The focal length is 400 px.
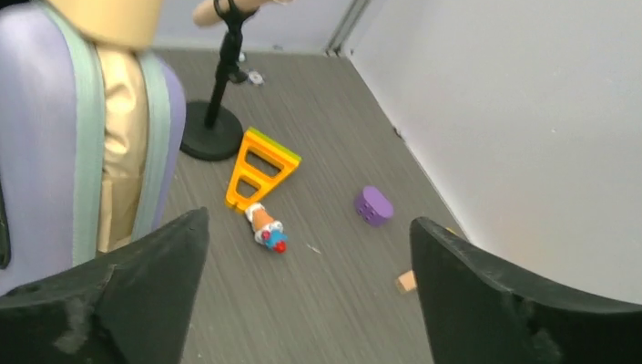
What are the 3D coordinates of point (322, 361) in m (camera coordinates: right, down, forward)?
(0.002, 0.222, 0.489)

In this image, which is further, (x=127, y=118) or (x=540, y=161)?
(x=540, y=161)

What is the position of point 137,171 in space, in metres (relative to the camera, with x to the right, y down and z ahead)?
(-0.069, -0.004, 0.146)

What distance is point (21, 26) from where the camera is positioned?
132 mm

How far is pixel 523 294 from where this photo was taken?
7.5cm

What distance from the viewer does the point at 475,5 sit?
698 mm

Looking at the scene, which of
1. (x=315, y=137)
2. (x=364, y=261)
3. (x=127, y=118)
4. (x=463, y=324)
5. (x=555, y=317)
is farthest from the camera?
(x=315, y=137)

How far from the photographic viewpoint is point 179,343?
123 mm

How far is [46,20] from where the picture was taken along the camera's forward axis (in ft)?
0.43

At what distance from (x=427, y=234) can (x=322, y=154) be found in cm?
58.2

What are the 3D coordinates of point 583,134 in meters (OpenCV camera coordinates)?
(0.399, -0.072, 0.599)

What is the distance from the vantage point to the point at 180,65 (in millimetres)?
673

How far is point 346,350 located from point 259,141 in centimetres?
32.3

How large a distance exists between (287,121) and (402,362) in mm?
430

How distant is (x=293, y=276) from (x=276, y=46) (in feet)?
1.86

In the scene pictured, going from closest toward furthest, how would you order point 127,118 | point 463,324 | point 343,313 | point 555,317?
1. point 555,317
2. point 463,324
3. point 127,118
4. point 343,313

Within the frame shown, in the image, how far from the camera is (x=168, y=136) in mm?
148

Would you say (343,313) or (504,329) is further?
(343,313)

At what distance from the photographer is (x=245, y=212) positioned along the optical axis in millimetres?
551

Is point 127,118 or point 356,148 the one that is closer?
point 127,118

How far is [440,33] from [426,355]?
22.62 inches

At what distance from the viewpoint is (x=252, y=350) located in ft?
1.50

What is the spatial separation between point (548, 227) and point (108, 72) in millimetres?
699
